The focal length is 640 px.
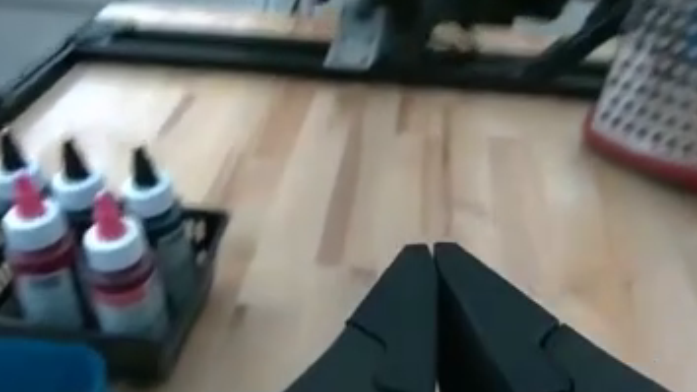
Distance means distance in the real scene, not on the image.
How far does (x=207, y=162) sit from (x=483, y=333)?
50.8 centimetres

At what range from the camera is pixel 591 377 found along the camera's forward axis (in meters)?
0.062

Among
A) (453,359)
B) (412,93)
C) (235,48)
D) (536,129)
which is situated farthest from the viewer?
(235,48)

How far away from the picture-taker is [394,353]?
0.223 ft

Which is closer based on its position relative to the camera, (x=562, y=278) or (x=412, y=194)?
(x=562, y=278)

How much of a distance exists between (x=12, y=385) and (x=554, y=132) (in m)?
0.485

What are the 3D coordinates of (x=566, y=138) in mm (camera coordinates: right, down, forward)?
(209, -55, 600)

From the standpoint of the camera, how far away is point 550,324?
0.075 m

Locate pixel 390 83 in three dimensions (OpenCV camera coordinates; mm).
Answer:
(47, -122, 683)

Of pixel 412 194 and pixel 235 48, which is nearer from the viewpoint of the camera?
pixel 412 194

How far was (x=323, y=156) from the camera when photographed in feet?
1.872

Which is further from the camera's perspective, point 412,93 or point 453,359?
point 412,93

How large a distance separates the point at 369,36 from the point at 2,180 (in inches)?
17.68

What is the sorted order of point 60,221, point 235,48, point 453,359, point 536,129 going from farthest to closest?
point 235,48
point 536,129
point 60,221
point 453,359

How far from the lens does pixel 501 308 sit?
0.080 m

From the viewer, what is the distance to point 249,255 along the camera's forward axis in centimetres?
46.7

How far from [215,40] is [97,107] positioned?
16.8 centimetres

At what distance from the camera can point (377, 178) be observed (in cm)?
54.6

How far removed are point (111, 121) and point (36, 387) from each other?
1.122 feet

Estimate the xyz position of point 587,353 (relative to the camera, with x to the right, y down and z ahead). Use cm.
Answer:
(2.6, 1.7, 6.8)

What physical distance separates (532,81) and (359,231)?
0.290m

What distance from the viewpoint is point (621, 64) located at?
20.91 inches

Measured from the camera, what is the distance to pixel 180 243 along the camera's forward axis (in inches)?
15.13
